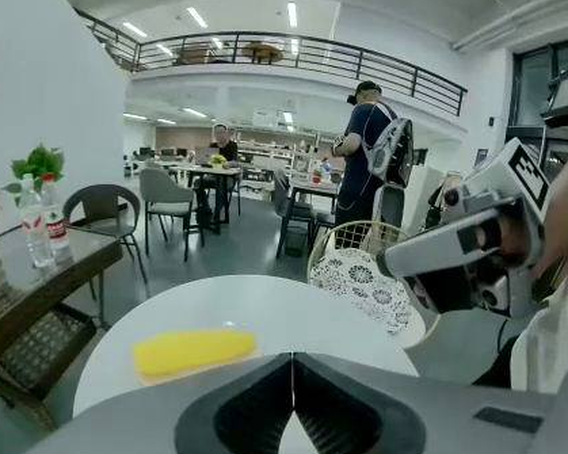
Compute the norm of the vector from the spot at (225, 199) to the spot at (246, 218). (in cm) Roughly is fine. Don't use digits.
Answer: Fifty-one centimetres.
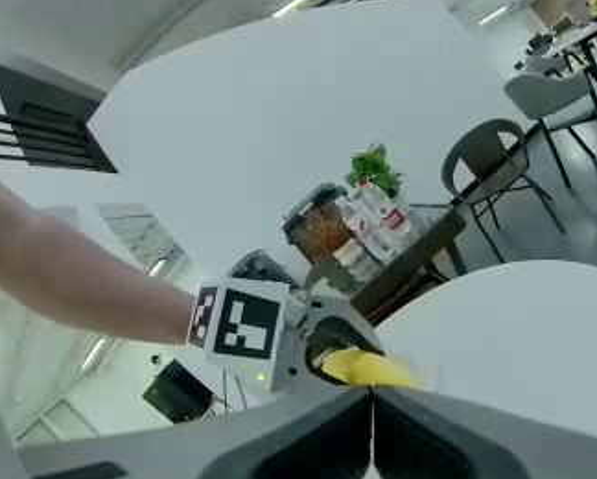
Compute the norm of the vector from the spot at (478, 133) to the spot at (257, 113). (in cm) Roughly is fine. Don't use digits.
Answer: Two hundred five centimetres.
